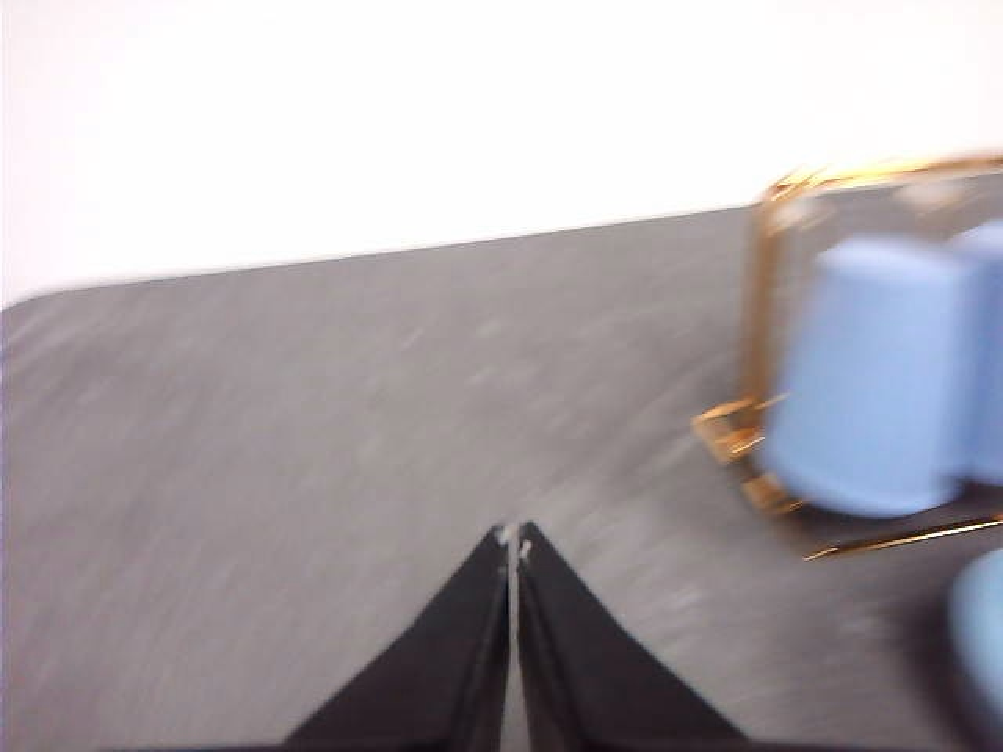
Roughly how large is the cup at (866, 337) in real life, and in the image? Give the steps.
Real span ≈ 12.7 cm
Edges: (856, 514), (872, 235)
Span in pixels = √((872 − 856)² + (514 − 235)²) = 279 px
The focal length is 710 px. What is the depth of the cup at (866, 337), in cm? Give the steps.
Distance = focal length × real span ÷ span in pixels = 710 × 12.7 ÷ 279 = 32.3 cm
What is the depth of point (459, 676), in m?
0.077
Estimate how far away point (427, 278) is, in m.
0.673
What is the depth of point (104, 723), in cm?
30.8
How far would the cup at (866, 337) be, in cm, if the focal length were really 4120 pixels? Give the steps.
Distance = focal length × real span ÷ span in pixels = 4120 × 12.7 ÷ 279 = 187.5 cm
